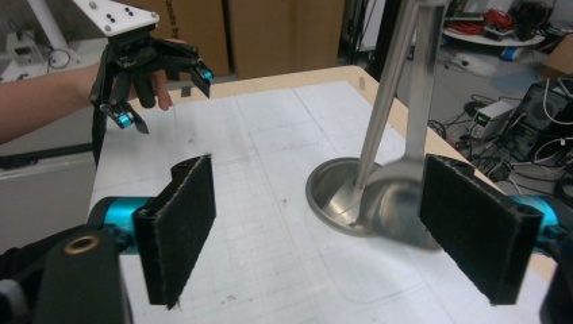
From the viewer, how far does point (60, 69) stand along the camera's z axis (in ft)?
6.132

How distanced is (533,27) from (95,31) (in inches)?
140.62

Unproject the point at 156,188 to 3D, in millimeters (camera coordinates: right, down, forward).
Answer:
(-190, 39, 426)

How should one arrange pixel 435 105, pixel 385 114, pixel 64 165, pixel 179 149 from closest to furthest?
pixel 385 114
pixel 179 149
pixel 64 165
pixel 435 105

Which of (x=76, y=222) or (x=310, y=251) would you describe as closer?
(x=310, y=251)

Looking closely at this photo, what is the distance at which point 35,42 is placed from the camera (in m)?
1.912

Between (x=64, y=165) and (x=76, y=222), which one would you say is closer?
(x=76, y=222)

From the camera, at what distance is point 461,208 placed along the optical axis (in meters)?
0.082

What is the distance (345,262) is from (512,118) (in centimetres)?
158.6

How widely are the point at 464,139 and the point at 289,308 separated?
64.73 inches

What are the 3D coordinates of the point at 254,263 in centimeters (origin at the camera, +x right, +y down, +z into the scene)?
(-3.7, 12.0, 34.3)

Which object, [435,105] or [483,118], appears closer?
[483,118]

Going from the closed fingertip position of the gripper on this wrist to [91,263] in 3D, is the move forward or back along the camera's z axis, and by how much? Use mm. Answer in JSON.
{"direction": "back", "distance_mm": 59}

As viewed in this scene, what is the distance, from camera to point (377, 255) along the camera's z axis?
35.3cm

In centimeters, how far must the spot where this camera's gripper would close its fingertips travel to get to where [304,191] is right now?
31.9

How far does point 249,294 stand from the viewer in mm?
316

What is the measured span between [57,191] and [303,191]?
1.280 meters

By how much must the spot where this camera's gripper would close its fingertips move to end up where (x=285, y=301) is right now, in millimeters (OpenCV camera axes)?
(-10, 143, 199)

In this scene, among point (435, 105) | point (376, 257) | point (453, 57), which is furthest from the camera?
point (453, 57)

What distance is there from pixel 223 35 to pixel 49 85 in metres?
1.639

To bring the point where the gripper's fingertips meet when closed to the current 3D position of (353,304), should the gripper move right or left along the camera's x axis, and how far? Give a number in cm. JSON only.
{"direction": "right", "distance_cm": 6.2}

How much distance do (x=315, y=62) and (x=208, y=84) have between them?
1.871m

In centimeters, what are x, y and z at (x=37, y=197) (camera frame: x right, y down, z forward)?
(-103.2, 15.1, 120.6)

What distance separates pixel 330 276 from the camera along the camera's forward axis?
0.334 metres

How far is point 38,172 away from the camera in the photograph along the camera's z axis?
4.288ft

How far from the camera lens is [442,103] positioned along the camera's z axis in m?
1.930

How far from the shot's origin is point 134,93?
0.429m
